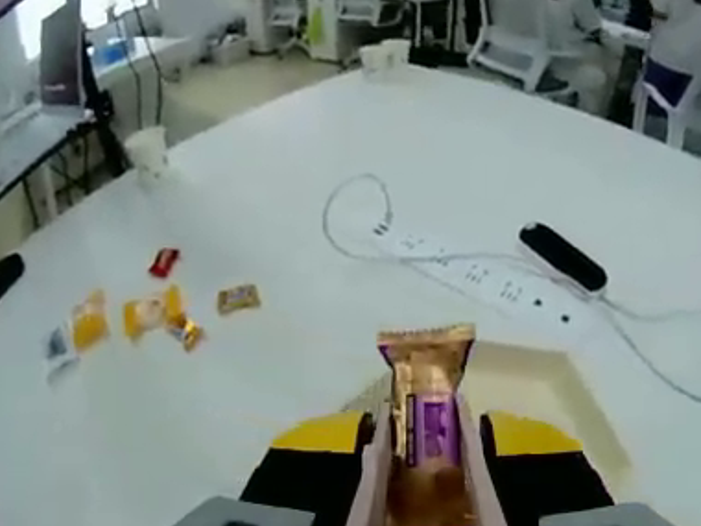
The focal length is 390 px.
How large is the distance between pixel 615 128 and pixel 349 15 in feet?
10.613

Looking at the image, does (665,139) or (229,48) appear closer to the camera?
(665,139)

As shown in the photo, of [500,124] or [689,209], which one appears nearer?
[689,209]

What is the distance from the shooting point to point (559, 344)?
32.2 centimetres

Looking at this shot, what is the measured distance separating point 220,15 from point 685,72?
4861 millimetres

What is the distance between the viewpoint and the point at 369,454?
86 mm

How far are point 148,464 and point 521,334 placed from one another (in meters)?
0.357

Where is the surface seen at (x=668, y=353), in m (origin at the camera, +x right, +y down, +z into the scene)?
(0.307, 0.099, 0.287)

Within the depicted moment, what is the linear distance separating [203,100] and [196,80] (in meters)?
0.878

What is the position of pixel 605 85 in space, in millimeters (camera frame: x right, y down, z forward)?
(1545, -1100, 1863)

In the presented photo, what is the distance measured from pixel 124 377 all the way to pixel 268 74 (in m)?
3.828

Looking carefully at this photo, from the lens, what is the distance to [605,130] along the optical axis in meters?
0.646

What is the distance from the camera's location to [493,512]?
0.061m

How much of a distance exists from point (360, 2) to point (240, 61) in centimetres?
179.8

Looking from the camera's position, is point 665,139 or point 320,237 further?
point 665,139

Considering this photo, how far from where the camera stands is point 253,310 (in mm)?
388

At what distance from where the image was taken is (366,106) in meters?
0.756

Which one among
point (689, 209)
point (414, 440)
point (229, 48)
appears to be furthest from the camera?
point (229, 48)

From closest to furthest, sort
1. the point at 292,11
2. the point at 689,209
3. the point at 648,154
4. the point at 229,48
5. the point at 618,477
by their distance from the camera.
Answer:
the point at 618,477 < the point at 689,209 < the point at 648,154 < the point at 292,11 < the point at 229,48

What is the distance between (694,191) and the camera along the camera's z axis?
47.6 centimetres

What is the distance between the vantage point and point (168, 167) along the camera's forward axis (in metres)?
0.630

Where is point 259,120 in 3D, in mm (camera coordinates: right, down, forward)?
(-192, -278, 738)

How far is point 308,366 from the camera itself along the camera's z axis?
1.109 ft
